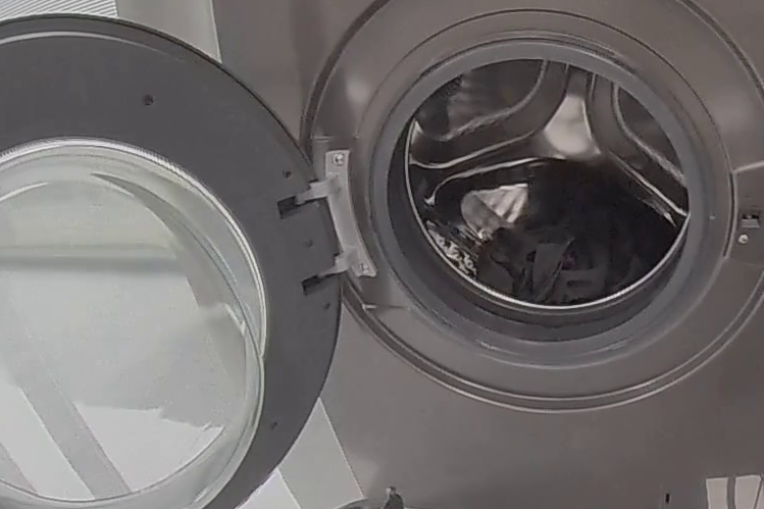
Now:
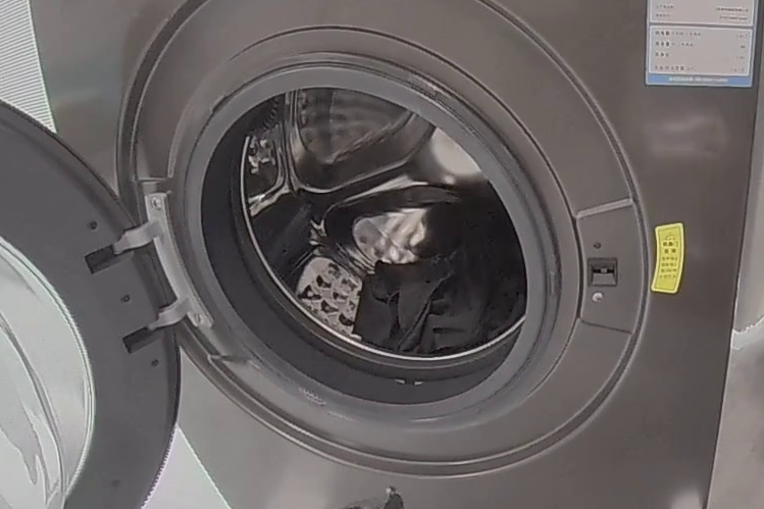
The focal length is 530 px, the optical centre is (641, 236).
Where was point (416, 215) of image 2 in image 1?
[518, 190]
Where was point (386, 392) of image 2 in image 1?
[530, 334]
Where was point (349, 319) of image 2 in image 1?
[470, 280]
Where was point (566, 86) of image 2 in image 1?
[739, 68]
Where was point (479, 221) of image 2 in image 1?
[585, 194]
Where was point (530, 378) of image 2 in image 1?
[677, 312]
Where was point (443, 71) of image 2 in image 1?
[640, 52]
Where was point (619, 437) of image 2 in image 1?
[744, 364]
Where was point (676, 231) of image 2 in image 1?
out of view
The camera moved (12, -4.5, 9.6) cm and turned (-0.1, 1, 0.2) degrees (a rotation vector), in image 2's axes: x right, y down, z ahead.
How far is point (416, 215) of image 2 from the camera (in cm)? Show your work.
Same point in image 1: (518, 190)
Lens distortion: too large to triangulate
Depth by eye ≈ 69.2 cm
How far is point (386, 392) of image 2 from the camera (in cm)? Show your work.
Same point in image 1: (530, 334)
Lens distortion: too large to triangulate
Depth by eye ≈ 46.9 cm
